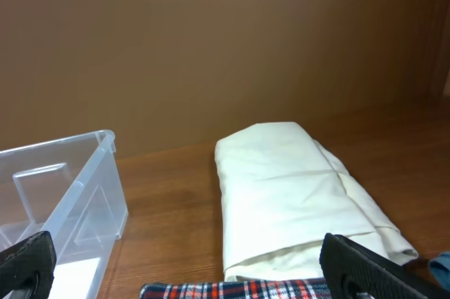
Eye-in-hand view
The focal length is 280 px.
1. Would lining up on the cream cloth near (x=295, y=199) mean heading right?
yes
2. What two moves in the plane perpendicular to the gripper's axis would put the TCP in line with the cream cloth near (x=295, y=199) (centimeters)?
Go 11.9cm right and 12.7cm down.
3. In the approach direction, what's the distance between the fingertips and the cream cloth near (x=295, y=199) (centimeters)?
I'd say 20.3cm.
